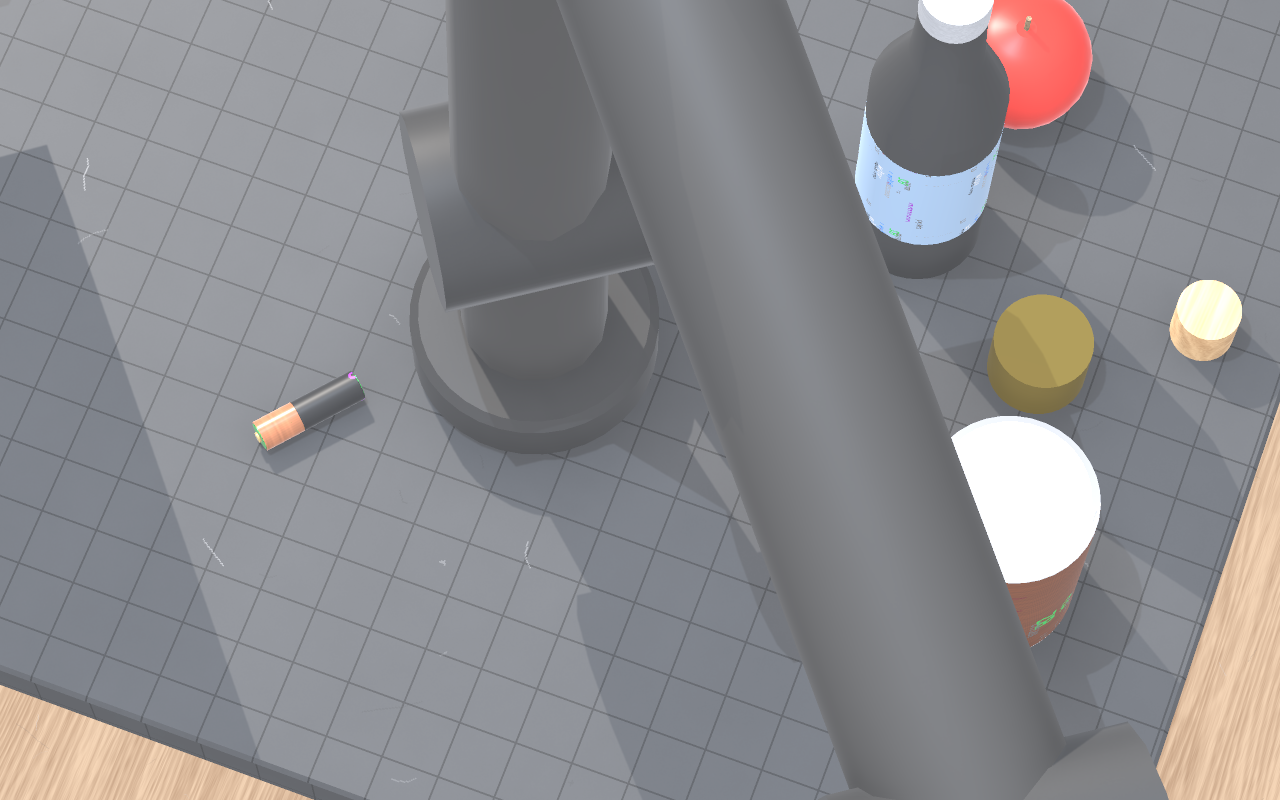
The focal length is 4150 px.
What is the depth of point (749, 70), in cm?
119.9
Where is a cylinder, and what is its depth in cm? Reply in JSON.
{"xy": [1040, 354], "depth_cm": 183.4}
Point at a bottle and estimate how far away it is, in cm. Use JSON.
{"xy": [932, 138], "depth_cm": 174.6}
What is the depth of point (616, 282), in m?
1.841
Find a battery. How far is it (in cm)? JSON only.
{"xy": [308, 410], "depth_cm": 184.0}
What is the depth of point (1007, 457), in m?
1.734
